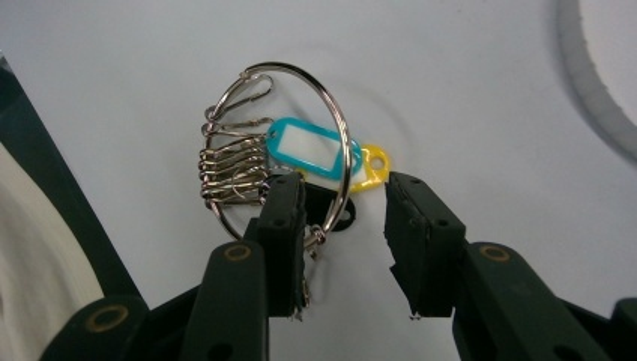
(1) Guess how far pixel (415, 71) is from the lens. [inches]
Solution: 6.2 in
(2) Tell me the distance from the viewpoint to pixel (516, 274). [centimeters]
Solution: 6.4 cm
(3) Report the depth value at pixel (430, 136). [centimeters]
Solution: 15.6 cm
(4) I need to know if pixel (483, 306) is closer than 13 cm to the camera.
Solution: yes
